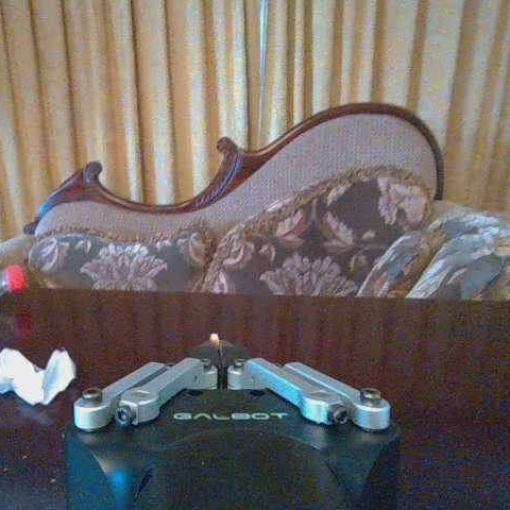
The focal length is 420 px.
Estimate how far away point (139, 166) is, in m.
2.226
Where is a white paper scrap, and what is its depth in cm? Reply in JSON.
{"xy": [36, 385], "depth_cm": 33.5}
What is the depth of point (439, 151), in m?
1.532
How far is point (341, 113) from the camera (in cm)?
154.4
